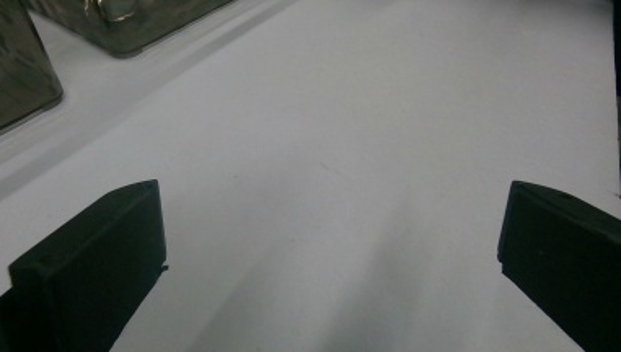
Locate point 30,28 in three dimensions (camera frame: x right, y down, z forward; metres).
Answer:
(-0.117, -0.062, 0.142)

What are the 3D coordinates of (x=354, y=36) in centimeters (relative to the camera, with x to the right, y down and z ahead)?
(3.1, -9.8, 24.7)

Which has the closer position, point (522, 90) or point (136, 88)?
point (136, 88)

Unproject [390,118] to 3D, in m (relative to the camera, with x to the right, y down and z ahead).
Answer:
(0.044, -0.032, 0.198)

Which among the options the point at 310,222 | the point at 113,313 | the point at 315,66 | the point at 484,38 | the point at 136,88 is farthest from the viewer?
the point at 484,38

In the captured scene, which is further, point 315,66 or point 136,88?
point 315,66

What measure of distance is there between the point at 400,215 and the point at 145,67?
0.158 m

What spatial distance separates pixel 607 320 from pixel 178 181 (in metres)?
0.142

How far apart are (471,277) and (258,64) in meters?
0.160

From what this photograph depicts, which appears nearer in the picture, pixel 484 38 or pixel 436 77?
pixel 436 77

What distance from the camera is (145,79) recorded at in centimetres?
18.8

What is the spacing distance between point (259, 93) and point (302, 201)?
7.3 centimetres

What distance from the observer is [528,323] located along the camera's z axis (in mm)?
136

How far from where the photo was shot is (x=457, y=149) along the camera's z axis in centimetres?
19.1

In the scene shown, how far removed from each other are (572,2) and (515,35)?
11.9cm

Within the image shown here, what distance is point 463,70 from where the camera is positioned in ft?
0.789

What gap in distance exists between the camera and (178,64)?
0.200 metres

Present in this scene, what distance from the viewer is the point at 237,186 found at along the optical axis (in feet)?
0.507

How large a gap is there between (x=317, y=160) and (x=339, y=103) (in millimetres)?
46

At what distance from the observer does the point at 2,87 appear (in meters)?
0.143

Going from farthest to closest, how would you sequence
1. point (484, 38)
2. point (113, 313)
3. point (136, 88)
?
1. point (484, 38)
2. point (136, 88)
3. point (113, 313)

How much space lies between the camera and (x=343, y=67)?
0.728 ft

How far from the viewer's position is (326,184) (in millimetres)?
163
